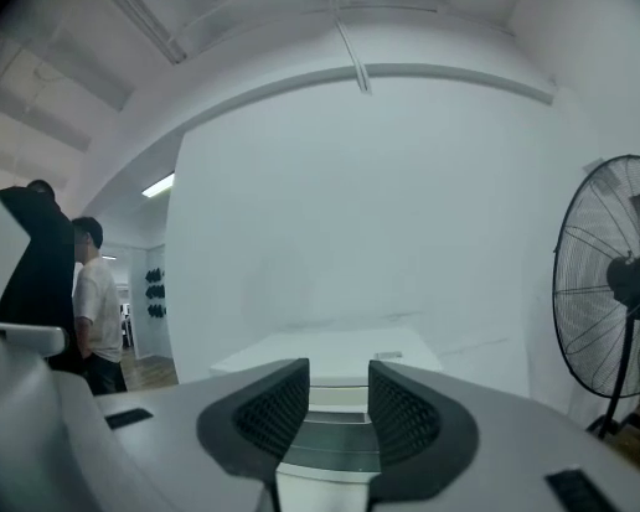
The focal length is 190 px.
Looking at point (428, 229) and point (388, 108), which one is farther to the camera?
point (388, 108)

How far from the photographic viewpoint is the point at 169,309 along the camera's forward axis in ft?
2.402

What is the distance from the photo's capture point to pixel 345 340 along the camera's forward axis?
1.351 ft

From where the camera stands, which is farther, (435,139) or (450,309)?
(435,139)

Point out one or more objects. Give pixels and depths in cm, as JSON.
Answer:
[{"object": "oven", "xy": [330, 372], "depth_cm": 25.0}]

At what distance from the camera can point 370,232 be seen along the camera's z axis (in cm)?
57.9

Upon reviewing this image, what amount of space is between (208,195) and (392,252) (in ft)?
2.571

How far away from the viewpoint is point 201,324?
0.678 meters

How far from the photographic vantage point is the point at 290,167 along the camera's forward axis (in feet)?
2.238

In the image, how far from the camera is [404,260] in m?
0.542

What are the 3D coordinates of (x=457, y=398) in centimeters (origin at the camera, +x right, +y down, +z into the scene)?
(5.4, 5.7, 5.1)

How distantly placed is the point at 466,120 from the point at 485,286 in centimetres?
68.7

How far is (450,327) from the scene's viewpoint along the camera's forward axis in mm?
477

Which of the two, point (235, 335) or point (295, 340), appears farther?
point (235, 335)

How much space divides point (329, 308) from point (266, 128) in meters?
0.799

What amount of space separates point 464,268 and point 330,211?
479 mm

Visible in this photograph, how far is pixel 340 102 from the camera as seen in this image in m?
0.689

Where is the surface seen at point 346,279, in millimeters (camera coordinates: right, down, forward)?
(83, 73, 574)
